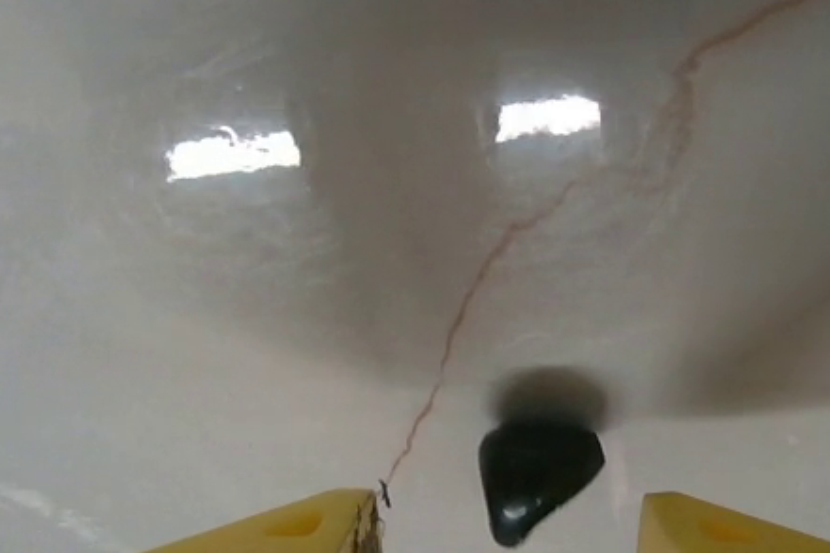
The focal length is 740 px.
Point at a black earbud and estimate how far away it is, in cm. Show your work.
Location: (539, 471)
Opposite edges: (486, 504), (578, 424)
Size in the image = sqrt((578 - 486)**2 + (504 - 424)**2) = 122 px
Real size ~ 1.6 cm
Depth = focal length * real size / size in the image = 740 * 1.6 / 122 = 9.7 cm
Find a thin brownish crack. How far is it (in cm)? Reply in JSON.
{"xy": [684, 110], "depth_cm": 6.6}
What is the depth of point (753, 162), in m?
0.069
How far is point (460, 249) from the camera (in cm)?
8.1
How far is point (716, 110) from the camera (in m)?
0.066
